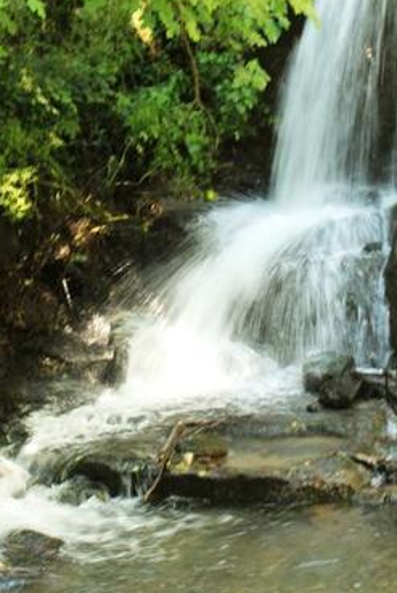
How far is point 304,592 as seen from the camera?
490 cm

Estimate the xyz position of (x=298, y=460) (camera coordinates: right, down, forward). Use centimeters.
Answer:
(69, 112, 637)

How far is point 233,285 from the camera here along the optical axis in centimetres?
946

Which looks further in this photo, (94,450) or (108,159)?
(108,159)

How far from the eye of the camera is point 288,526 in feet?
19.0

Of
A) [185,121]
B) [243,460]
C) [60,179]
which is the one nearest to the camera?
[243,460]

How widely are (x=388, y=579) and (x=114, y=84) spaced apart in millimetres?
7668

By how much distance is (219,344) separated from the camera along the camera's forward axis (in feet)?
29.4

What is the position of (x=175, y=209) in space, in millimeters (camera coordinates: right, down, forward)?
(-266, -1032, 10770)

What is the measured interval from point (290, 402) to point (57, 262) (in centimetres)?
298

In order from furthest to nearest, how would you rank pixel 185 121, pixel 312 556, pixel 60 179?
pixel 185 121, pixel 60 179, pixel 312 556

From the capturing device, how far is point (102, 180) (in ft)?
33.8

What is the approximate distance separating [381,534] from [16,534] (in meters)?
2.21

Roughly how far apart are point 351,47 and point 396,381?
18.2 ft

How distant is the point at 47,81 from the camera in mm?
8659

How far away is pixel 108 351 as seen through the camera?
880 cm

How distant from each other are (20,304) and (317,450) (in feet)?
11.6

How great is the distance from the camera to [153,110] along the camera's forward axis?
10.5 m

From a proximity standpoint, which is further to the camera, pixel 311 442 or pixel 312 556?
pixel 311 442

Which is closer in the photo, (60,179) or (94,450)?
(94,450)

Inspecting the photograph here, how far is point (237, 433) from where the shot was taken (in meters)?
7.01

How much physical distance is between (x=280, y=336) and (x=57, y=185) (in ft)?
8.81

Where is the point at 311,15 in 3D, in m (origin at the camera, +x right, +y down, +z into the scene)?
(0.61, -1.53, 4.84)
